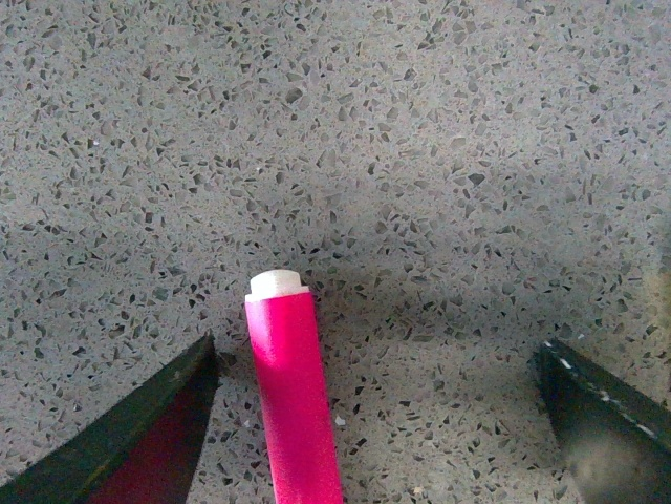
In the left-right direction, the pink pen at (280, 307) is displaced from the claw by 19 mm left.
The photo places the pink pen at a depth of 86 mm.
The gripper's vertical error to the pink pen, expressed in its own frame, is 18 mm up.
